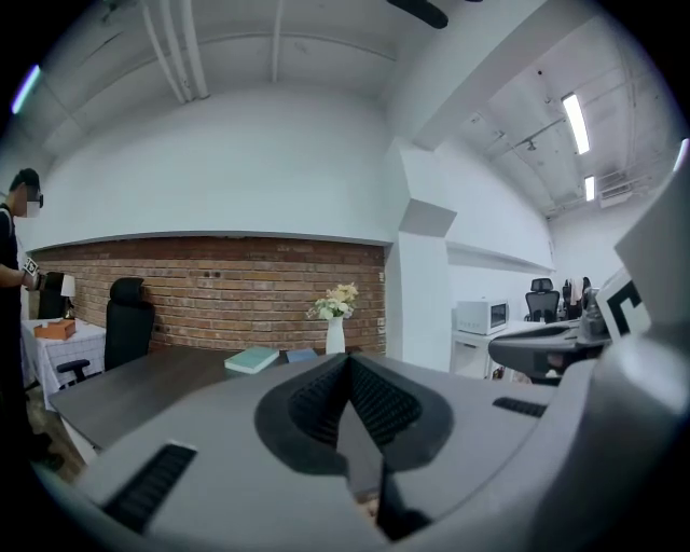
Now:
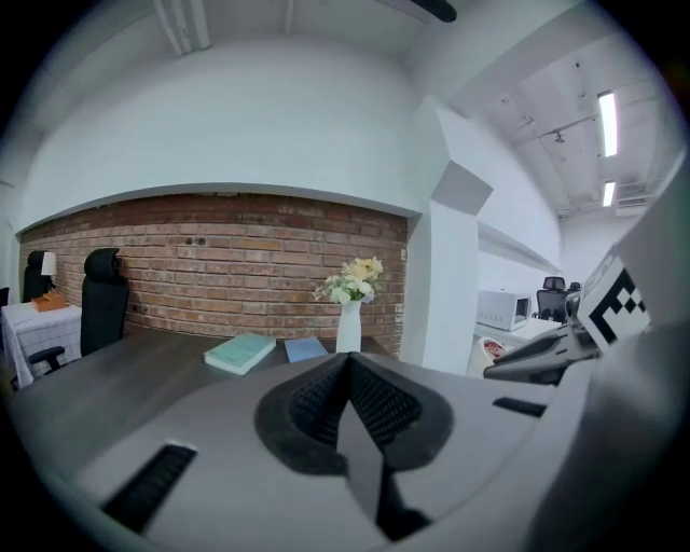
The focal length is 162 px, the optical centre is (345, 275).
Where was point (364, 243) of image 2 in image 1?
[348, 270]
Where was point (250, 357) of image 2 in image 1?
[260, 362]
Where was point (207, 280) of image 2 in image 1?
[223, 305]
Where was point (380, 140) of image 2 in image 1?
[355, 184]
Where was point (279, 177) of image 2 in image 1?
[277, 225]
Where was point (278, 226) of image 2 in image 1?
[278, 262]
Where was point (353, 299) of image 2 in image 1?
[335, 316]
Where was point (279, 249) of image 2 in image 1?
[280, 279]
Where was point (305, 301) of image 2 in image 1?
[301, 319]
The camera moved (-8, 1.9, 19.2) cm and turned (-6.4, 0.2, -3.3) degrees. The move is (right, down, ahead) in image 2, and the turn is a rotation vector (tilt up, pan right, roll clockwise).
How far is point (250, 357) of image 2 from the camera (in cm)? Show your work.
Same point in image 1: (260, 362)
Lens distortion: too large to triangulate
Estimated depth ≈ 45.3 cm
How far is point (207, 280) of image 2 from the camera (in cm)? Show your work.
Same point in image 1: (223, 305)
Lens distortion: too large to triangulate
Estimated depth ≈ 58.9 cm
